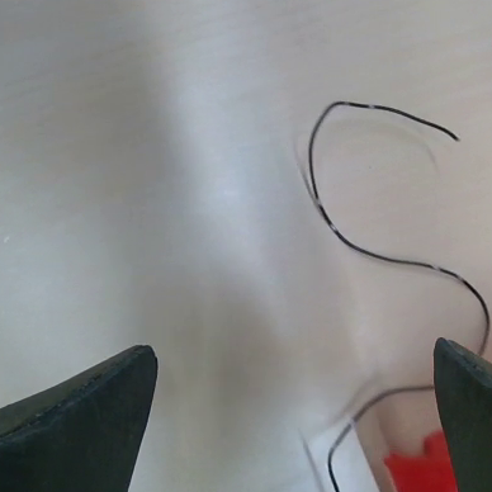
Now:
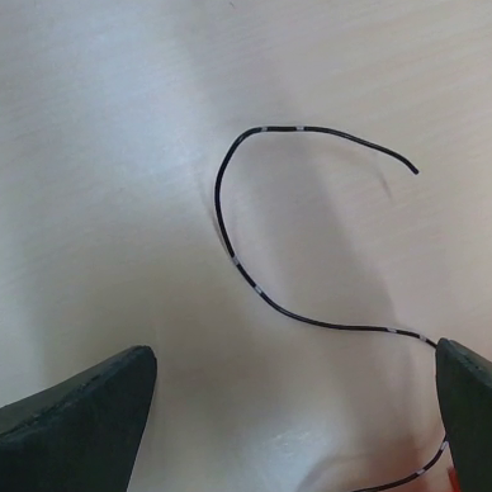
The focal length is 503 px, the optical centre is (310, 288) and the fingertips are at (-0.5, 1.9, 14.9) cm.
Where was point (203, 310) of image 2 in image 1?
[291, 240]
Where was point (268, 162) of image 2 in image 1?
[348, 131]
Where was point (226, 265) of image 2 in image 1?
[311, 206]
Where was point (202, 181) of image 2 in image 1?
[296, 145]
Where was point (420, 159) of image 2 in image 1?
[467, 136]
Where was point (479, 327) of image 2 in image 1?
out of view
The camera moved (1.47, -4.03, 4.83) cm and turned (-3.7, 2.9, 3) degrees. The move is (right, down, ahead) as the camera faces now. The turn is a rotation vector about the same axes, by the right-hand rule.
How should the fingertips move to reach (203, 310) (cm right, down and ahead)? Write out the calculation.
Same point in image 1: (291, 240)
Lens distortion: small
Without the rotation = (291, 240) rotated by (3.7, -2.9, -3) degrees = (262, 209)
Shift in y = 209 - 310 = -101 px
Pixels from centre = 209 - 288 = -79 px
Depth = (focal length * move down - pixels from centre * move ahead) / shift = (503 * (-4.03) - (-79) * 4.83) / (-101) = (-2027.09 - (-381.57)) / (-101) = -1645.52 / (-101) = 16.3 cm
Right of the camera = (x - centre x) * depth / focal length = (203 - 310) * 16.3 / 503 = -3.5 cm
Down from the camera = (y - centre y) * depth / focal length = (310 - 288) * 16.3 / 503 = 0.7 cm
Offset = (right, down, depth) - fingertips = (-3.5, 0.7, 16.3) - (-0.5, 1.9, 14.9) = (-3.0, -1.2, 1.4) cm
Between the fingers? no
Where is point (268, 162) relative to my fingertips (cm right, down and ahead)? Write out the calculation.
Same point in image 1: (348, 131)
Lens distortion: small
Without the rotation = (348, 131) rotated by (3.7, -2.9, -3) degrees = (314, 94)
Shift in y = 94 - 162 = -68 px
Pixels from centre = 94 - 288 = -194 px
Depth = (focal length * move down - pixels from centre * move ahead) / shift = (503 * (-4.03) - (-194) * 4.83) / (-68) = (-2027.09 - (-937.02)) / (-68) = -1090.07 / (-68) = 16.0 cm
Right of the camera = (x - centre x) * depth / focal length = (268 - 310) * 16.0 / 503 = -1.3 cm
Down from the camera = (y - centre y) * depth / focal length = (162 - 288) * 16.0 / 503 = -4.0 cm
Offset = (right, down, depth) - fingertips = (-1.3, -4.0, 16.0) - (-0.5, 1.9, 14.9) = (-0.8, -5.9, 1.1) cm
Between the fingers? no
